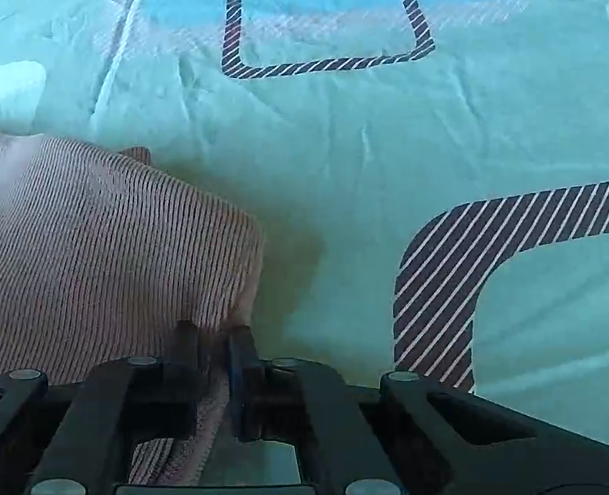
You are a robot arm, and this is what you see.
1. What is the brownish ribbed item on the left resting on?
It is lying on a teal-green patterned sheet.
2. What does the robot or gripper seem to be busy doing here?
handling a piece of fabric
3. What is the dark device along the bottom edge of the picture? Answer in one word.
gripper
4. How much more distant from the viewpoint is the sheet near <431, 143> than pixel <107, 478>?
149 mm
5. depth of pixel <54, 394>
84 mm
